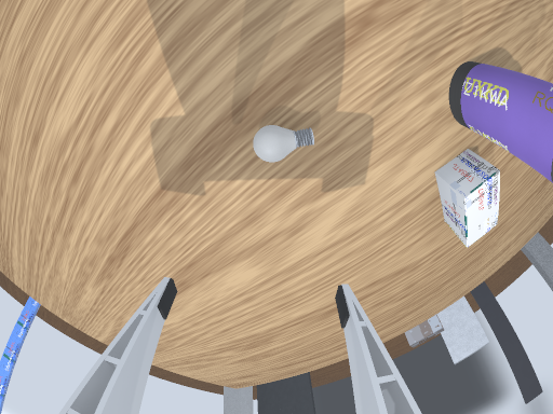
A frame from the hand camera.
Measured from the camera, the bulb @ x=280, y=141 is 13.8 cm away.
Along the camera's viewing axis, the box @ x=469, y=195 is 14.4 cm out.
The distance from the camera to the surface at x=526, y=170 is 18.8 cm.
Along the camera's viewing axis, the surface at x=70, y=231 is 19.1 cm out.
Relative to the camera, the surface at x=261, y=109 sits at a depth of 14.7 cm.
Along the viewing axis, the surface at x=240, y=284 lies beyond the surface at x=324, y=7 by 13.9 cm.
